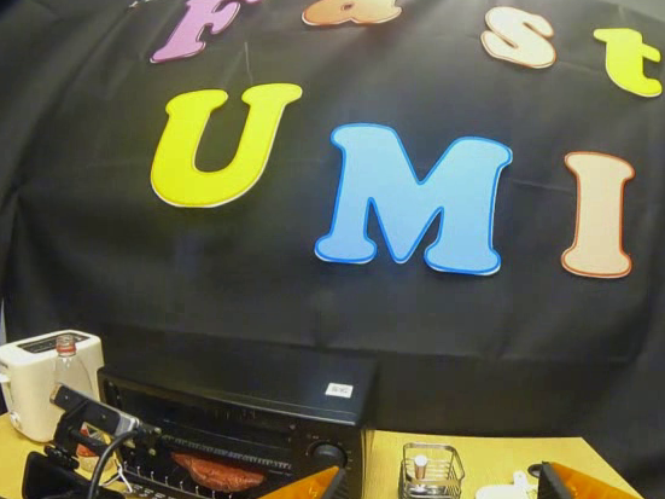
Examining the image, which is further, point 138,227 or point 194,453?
point 138,227

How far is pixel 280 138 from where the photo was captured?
753 mm

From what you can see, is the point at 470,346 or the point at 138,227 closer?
the point at 470,346

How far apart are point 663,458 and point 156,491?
0.946 metres

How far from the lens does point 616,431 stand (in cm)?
53.3

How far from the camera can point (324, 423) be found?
33.7 centimetres

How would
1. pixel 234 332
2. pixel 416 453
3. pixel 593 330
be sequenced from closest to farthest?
pixel 416 453 < pixel 593 330 < pixel 234 332

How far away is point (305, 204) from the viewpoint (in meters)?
0.725

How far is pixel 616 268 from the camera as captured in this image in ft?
1.945

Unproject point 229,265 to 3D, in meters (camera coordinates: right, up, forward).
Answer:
(-0.203, -0.028, 0.744)

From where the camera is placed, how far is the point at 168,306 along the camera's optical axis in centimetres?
76.5

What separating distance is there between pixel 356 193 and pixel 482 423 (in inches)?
21.29

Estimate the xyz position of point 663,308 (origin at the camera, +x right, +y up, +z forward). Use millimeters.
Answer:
(647, -110, 554)

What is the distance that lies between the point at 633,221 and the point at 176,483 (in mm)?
921

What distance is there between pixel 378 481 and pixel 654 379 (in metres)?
0.595

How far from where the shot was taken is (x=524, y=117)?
670 millimetres

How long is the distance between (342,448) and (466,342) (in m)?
0.384

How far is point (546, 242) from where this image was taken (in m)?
0.631

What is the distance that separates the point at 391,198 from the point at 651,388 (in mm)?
679

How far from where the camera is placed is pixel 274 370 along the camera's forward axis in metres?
0.481

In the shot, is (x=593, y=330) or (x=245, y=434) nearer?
(x=245, y=434)

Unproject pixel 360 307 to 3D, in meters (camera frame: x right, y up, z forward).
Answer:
(0.049, -0.117, 0.686)

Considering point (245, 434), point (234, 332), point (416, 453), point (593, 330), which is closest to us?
point (245, 434)
